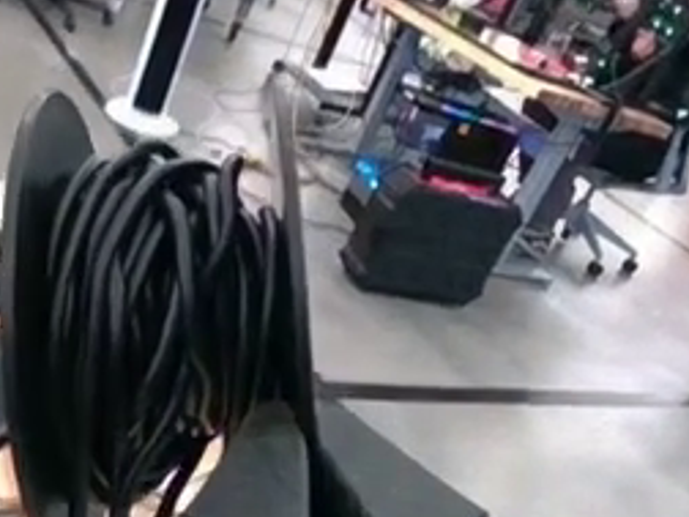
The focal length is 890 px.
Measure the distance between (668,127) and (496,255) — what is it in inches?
35.74

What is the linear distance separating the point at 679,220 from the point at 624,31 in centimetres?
208.3

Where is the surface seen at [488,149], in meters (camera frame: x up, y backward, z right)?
(0.386, -3.249, 0.493)

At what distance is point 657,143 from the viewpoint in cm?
356.5

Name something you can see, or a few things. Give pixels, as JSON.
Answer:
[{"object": "cord", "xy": [154, 324]}]

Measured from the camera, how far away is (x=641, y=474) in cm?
260.1

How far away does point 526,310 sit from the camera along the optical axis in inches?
131.66

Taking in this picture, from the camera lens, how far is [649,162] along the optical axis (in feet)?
11.751

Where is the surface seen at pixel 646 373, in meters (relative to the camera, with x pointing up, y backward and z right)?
(-0.406, -3.263, 1.044)

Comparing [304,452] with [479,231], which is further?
[479,231]

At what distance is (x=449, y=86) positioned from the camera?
11.639ft

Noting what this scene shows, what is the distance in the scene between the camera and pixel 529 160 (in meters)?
3.421

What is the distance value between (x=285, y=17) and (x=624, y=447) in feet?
9.856

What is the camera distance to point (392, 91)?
3692 mm

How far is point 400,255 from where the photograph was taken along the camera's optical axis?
289.9cm

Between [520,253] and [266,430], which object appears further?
[520,253]

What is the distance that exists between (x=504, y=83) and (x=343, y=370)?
1.165 m

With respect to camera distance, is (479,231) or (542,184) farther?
(542,184)
